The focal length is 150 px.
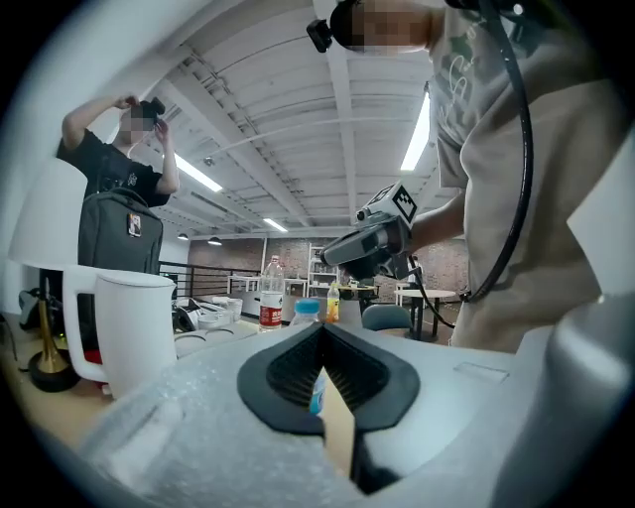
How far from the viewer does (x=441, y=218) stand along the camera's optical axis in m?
0.223

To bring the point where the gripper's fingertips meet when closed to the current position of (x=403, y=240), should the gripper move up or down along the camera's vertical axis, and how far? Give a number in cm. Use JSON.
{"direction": "up", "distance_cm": 6.6}

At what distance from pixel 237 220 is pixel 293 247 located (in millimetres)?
2156

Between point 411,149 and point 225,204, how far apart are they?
440.2 centimetres

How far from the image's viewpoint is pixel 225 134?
1.525 meters

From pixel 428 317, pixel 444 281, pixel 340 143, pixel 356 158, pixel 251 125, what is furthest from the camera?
pixel 444 281

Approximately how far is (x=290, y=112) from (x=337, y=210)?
10.170ft

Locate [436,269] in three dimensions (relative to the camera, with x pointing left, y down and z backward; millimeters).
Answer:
(-3787, 674, -4099)

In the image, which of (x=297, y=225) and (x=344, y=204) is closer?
(x=344, y=204)

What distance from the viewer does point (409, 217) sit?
0.225 m

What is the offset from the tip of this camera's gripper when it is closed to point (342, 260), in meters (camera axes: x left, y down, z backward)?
(-0.025, -0.037, -0.093)

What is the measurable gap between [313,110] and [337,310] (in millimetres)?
2278

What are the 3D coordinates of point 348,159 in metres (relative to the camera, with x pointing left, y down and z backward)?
(-0.449, -1.358, -2.048)

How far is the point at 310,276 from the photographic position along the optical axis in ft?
16.056

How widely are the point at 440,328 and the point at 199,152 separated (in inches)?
215.64

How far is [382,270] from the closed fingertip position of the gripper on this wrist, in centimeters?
18.7

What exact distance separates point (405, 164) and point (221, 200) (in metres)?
4.280

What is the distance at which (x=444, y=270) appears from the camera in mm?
3993

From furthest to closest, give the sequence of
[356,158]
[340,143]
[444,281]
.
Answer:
[444,281] → [356,158] → [340,143]

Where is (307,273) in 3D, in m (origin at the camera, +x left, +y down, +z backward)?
(0.411, 0.846, -5.047)

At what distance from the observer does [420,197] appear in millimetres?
3043

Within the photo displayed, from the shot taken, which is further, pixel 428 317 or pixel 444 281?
pixel 444 281

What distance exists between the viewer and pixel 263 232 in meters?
5.192

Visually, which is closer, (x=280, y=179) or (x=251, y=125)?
(x=251, y=125)

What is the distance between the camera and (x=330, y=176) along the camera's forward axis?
9.651ft

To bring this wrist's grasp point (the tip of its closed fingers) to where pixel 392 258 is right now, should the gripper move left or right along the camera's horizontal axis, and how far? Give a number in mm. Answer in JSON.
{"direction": "right", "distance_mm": 117}

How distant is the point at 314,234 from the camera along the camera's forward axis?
204.35 inches
